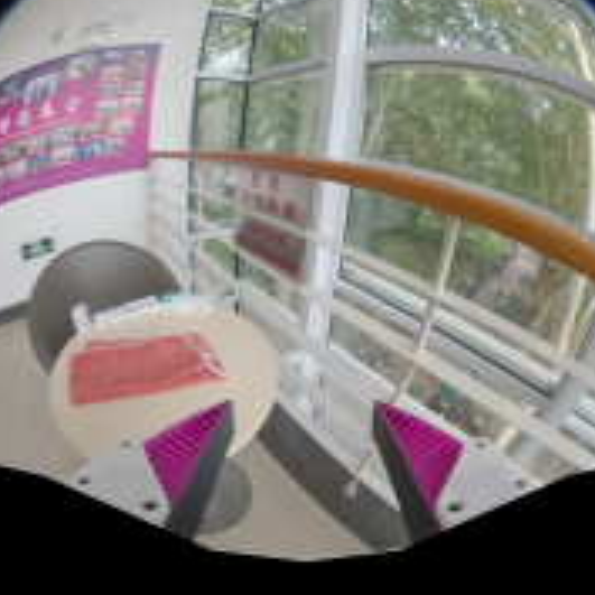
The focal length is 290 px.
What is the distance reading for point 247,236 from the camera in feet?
3.297

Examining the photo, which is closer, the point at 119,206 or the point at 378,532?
the point at 378,532

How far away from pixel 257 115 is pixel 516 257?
2.462 m

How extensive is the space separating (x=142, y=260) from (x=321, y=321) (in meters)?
1.368

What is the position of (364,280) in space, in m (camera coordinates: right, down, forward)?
(0.474, -0.119, 2.042)

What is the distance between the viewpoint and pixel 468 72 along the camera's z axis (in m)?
0.992

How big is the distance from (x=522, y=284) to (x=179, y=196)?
106.96 inches

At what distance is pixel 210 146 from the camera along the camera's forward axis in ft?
8.117

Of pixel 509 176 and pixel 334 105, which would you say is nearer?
pixel 509 176

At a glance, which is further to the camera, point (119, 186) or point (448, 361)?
point (119, 186)

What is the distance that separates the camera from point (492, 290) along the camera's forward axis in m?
1.326

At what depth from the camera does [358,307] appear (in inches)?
81.84

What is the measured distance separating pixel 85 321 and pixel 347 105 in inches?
68.38

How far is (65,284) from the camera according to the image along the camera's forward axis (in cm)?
107.5

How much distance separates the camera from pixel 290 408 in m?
1.175

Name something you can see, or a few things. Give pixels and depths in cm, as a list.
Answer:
- red-pink towel (152, 364): 60.0 cm
- dark grey chair (89, 297): 117.4 cm
- curved wooden handrail (435, 203): 43.4 cm
- small round white table (109, 415): 47.1 cm

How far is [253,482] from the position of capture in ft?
3.671

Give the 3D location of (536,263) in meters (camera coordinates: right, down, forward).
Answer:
(1.181, -0.165, 1.090)
